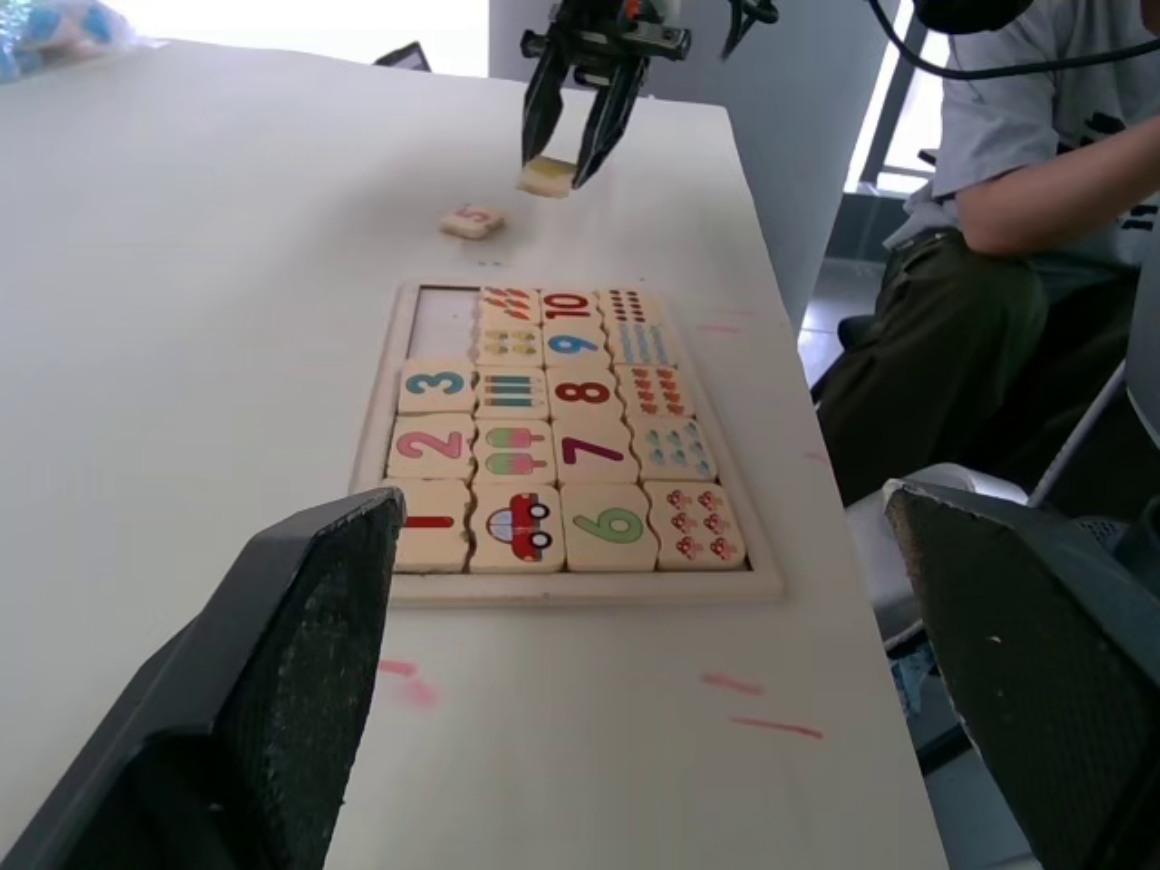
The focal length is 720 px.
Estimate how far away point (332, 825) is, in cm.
7.3
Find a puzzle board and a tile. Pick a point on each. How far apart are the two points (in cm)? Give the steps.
Puzzle board: pixel (546, 430), depth ~ 25.8 cm
Tile: pixel (609, 535), depth ~ 21.8 cm
Difference in the image plane ~ 3.9 cm
Depth difference = 25.8 - 21.8 = 4.0 cm
Straight-line distance = sqrt(difference in the image plane**2 + depth difference**2) = sqrt(3.9**2 + 4.0**2) = 5.6 cm
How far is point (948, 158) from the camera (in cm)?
83.0
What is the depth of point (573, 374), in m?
0.290
